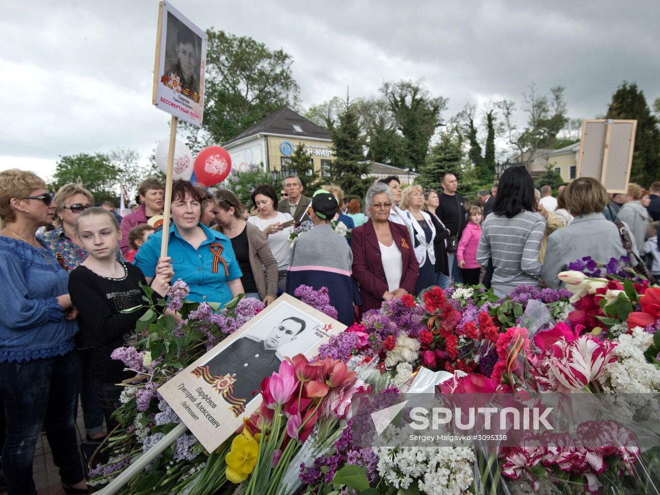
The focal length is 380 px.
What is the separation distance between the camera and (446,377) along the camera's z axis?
1.20 meters

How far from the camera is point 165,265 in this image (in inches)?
87.0

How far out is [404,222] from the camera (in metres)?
4.52

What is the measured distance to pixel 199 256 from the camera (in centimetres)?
256

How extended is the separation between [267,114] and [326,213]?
38.4m

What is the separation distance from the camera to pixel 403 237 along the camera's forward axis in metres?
3.72

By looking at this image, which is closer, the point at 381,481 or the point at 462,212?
the point at 381,481

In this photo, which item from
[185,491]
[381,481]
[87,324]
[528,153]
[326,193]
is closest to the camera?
[381,481]

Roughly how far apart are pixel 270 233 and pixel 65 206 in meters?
1.97

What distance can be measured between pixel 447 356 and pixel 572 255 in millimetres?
1808

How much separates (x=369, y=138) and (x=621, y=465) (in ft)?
146

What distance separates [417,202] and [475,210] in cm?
180

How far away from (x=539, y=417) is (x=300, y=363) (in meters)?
0.61

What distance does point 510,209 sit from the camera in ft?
10.1

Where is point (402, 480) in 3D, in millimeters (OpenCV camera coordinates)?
(152, 492, 804)

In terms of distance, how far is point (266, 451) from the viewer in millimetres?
1003

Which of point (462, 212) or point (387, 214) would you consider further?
point (462, 212)

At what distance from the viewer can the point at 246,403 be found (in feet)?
3.87

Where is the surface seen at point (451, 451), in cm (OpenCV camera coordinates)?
(25, 42, 78)

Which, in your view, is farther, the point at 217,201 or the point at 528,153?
the point at 528,153

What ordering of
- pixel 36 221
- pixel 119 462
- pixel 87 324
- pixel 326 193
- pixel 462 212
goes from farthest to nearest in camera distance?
pixel 462 212 > pixel 326 193 > pixel 36 221 > pixel 87 324 > pixel 119 462

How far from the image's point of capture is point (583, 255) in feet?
8.96

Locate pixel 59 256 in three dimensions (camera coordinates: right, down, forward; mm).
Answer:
(-1990, 63, 2815)
